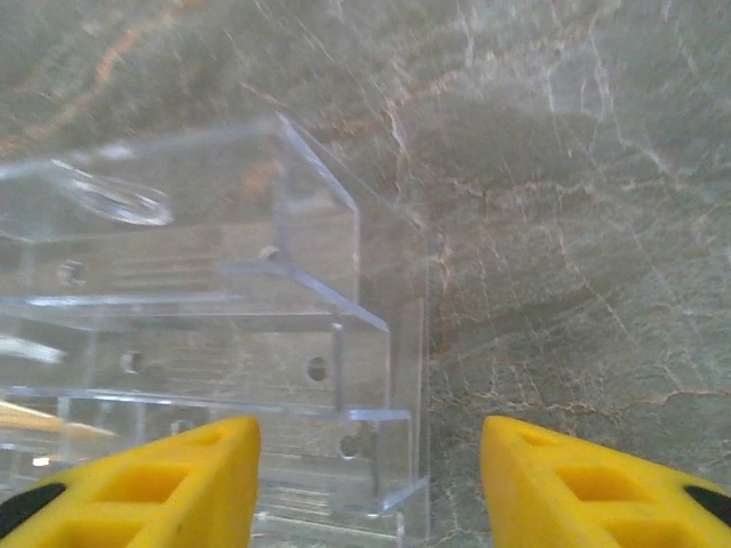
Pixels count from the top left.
Prompt: Estimate the camera's range to the point at x=274, y=72. A rough figure will do. Answer in a sentence.
Response: I'd say 19 centimetres.

Prompt: What's the camera's distance to the point at x=695, y=448? A rough figure will do. Tell me briefly.
Response: Estimated at 12 centimetres.

Prompt: What distance separates the point at x=67, y=500 from the camera? A rough figure will do. Tell me briefly.
Response: About 6 centimetres.

Prompt: Measure how far the point at x=571, y=226 and the point at x=572, y=63 are from each other. A rough figure will do. Tell me briefly.
Response: Best guess: 6 centimetres.

Prompt: What is the depth value of the point at x=571, y=226? A rough figure will do. Answer in a sentence.
Response: I'd say 14 centimetres.

